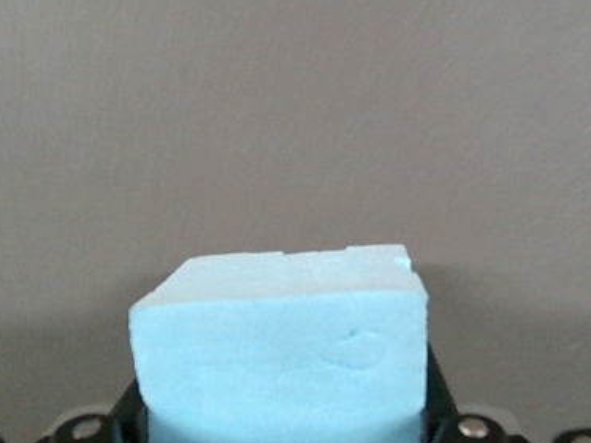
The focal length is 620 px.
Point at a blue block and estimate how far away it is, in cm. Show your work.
Pixel: (281, 363)
Edge pixels: (141, 393), (425, 393)
Size in the image = 425 - 141 = 284 px
Physical size ~ 5.9 cm
Depth = focal length * physical size / size in the image = 620 * 5.9 / 284 = 12.9 cm
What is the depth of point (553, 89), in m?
0.226
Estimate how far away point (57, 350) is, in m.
0.219
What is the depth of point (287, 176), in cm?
22.3
